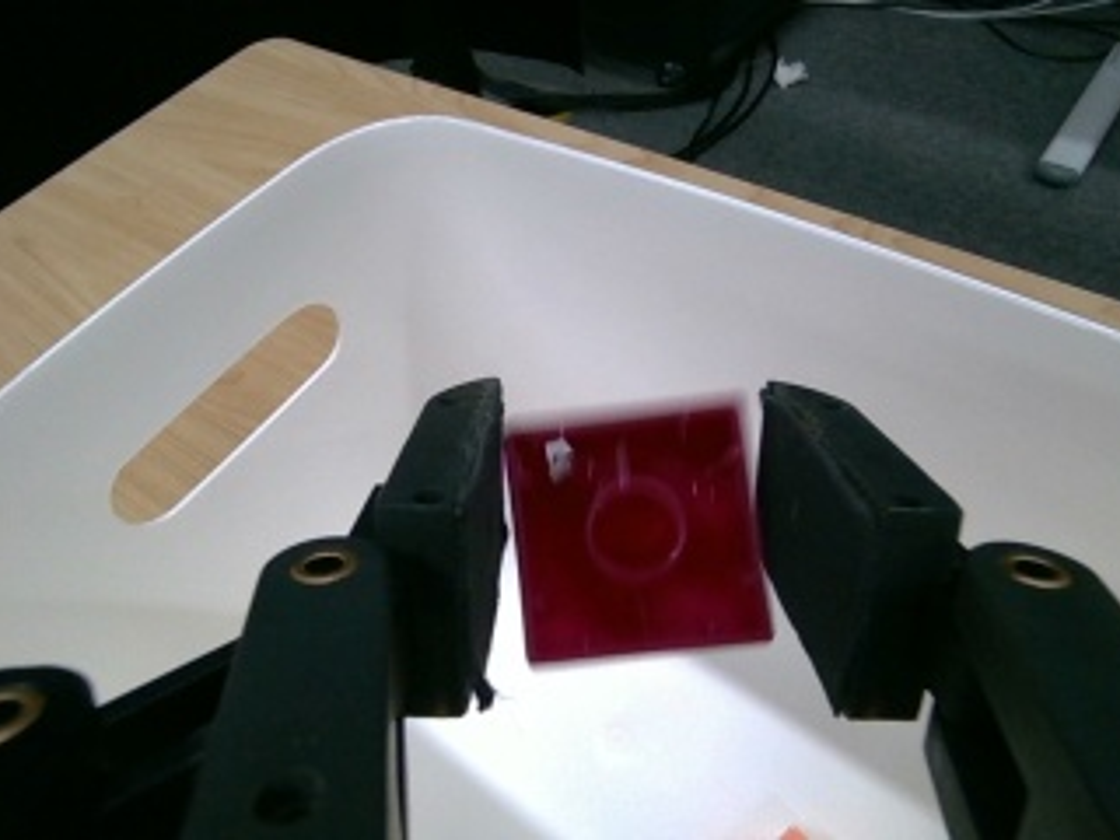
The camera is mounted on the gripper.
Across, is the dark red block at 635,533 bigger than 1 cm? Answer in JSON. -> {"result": true}
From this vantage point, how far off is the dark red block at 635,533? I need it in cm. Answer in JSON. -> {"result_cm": 9.7}
